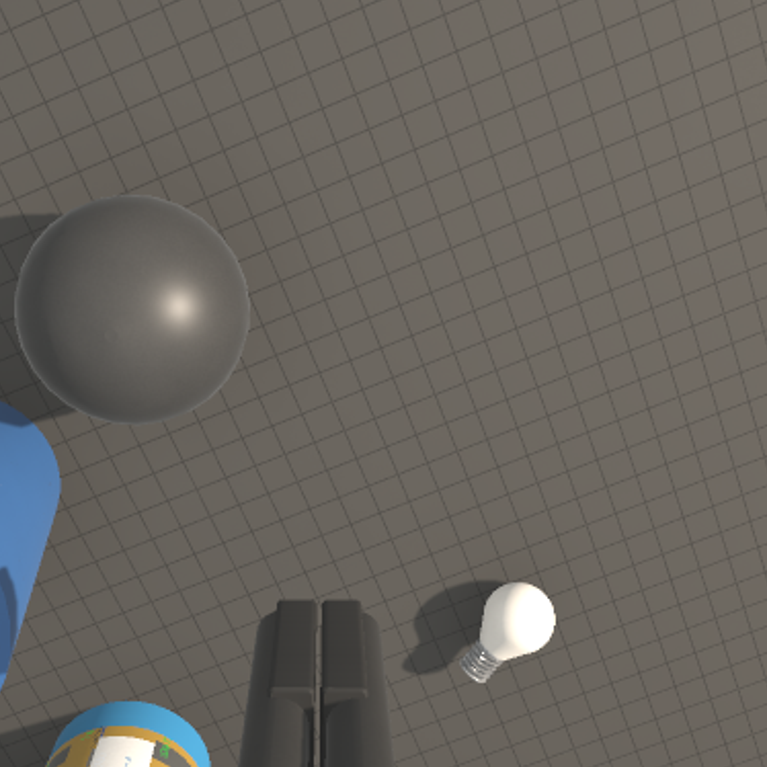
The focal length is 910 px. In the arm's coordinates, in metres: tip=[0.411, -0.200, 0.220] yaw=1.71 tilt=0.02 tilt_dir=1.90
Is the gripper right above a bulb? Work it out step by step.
Bulb: pixel (509, 628)
Spot straight below the gripper: (315, 419)
Error right in the image ≈ 0.068 m
Error up in the image ≈ -0.068 m
Image right, in the arm's axes = (cos(yaw), sin(yaw)) = (cos(1.71), sin(1.71)) = (-0.139, 0.990)
Image up, in the arm's axes = (-sin(yaw), cos(yaw)) = (-0.990, -0.139)
Move = error right × image right + error up × image up = 0.068 × (-0.139, 0.990) + (-0.068) × (-0.990, -0.139) = (0.058, 0.077) m
Goal = tip + move = (0.411, -0.200) + (0.058, 0.077) = (0.469, -0.123) m
Length of the move = √(0.058² + 0.077²) = 0.096 m
Lined up (within 0.02 m)? 0.096 ≥ 0.02, so no
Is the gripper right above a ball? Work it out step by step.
Ball: pixel (132, 310)
Spot straight below the gripper: (315, 419)
Error right in the image ≈ -0.048 m
Error up in the image ≈ 0.050 m
Image right, in the arm's axes = (cos(yaw), sin(yaw)) = (cos(1.71), sin(1.71)) = (-0.139, 0.990)
Image up, in the arm's axes = (-sin(yaw), cos(yaw)) = (-0.990, -0.139)
Move = error right × image right + error up × image up = -0.048 × (-0.139, 0.990) + 0.050 × (-0.990, -0.139) = (-0.043, -0.054) m
Goal = tip + move = (0.411, -0.200) + (-0.043, -0.054) = (0.368, -0.254) m
Length of the move = √((-0.043)² + (-0.054)²) = 0.069 m
Lined up (within 0.02 m)? 0.069 ≥ 0.02, so no
